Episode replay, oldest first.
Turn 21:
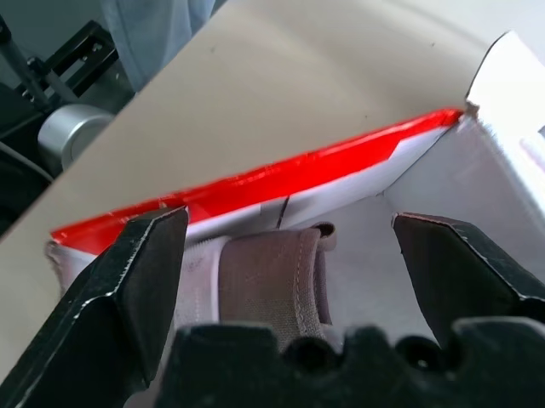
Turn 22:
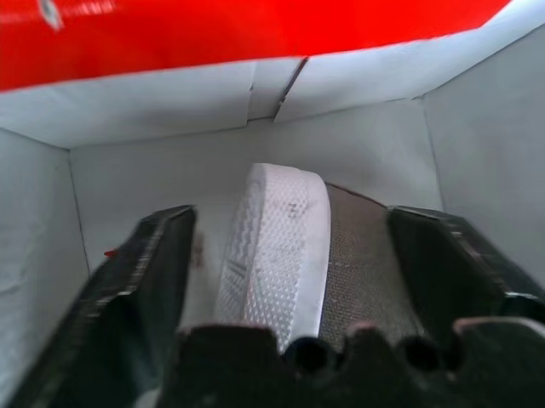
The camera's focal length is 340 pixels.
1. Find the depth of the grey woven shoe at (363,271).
10.5 cm
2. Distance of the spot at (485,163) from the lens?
12.2 cm
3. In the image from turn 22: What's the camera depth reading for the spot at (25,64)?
6.3 cm
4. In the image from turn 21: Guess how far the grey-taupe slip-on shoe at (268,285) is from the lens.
13.3 cm
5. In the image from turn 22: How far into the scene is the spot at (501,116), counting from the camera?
11.3 cm
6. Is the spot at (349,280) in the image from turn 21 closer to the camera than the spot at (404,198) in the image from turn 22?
No
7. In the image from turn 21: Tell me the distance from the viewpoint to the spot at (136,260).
6.4 cm
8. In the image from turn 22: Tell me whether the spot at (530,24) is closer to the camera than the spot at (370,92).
Yes
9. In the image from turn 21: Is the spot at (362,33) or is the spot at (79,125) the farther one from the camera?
The spot at (79,125)
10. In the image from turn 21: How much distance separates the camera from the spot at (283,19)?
25.0 cm
